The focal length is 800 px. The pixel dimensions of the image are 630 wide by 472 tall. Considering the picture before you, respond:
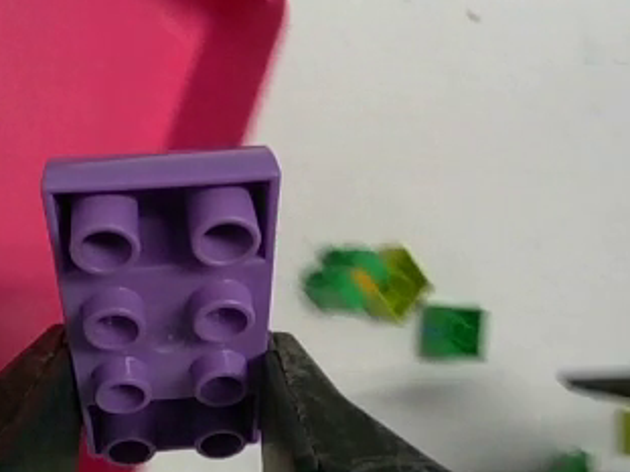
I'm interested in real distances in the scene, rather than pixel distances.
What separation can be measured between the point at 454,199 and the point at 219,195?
409mm

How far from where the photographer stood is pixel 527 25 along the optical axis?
0.55 m

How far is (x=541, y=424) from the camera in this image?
0.55 metres

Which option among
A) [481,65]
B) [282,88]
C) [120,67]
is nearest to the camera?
[120,67]

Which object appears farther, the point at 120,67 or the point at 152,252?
the point at 120,67

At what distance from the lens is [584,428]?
1.896ft

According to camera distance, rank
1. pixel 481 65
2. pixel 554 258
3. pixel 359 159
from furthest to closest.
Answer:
pixel 554 258 → pixel 481 65 → pixel 359 159

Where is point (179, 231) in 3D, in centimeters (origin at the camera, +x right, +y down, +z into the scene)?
(-2.0, -0.1, 11.7)

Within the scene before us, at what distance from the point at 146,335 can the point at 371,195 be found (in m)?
0.35

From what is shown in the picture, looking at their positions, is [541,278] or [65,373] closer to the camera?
[65,373]

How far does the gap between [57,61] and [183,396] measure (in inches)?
5.26

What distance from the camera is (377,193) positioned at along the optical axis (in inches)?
18.56

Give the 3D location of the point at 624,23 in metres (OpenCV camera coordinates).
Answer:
(0.218, -0.151, 0.605)

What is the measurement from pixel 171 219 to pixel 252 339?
26 mm

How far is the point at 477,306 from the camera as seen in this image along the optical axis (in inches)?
19.08

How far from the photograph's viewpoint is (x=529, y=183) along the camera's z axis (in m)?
0.55

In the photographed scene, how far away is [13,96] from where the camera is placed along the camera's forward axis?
219mm

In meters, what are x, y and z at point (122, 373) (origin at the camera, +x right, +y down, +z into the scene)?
(-0.030, 0.022, 0.123)

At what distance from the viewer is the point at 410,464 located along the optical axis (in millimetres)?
85

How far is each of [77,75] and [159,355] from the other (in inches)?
5.23

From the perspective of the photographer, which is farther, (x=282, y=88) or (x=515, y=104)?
(x=515, y=104)

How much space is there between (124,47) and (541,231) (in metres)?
0.38

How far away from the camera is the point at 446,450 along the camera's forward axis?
503mm
